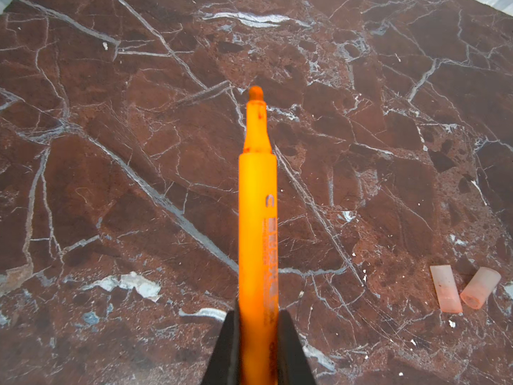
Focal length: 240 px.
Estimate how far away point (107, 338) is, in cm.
17.0
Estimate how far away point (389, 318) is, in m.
0.203
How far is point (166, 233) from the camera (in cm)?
19.5
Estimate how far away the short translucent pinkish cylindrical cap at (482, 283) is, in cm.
21.3
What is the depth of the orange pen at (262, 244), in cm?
8.2
